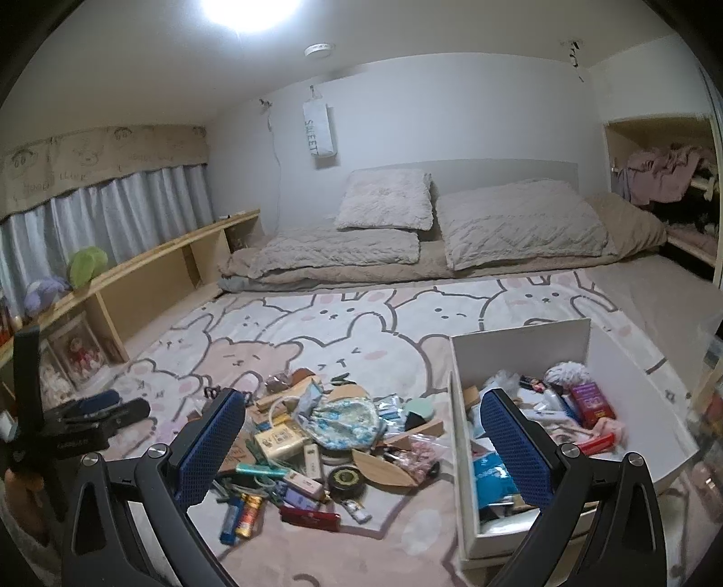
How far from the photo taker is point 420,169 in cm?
113.8

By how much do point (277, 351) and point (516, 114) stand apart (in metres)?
1.423

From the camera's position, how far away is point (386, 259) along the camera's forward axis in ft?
3.180

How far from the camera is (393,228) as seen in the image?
106.4cm

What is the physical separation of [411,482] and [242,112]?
1.723 m

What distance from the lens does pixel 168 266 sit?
3.513 feet

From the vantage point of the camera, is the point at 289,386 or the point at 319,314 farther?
the point at 319,314

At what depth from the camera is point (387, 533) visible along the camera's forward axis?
249mm

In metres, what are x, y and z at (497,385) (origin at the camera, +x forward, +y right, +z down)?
(0.390, 0.208, 0.116)

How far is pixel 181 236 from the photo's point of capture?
888 millimetres

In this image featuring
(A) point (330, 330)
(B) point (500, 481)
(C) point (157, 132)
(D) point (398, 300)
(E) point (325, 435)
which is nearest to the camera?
(B) point (500, 481)

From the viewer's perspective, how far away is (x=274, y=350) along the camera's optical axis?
698mm

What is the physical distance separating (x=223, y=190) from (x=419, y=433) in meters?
1.631

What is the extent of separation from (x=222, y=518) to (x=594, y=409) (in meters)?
0.563

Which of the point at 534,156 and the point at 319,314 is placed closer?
the point at 319,314

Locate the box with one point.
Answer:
(461, 433)

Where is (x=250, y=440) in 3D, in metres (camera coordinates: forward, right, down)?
(0.370, -0.175, 0.199)

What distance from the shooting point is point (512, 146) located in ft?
3.337
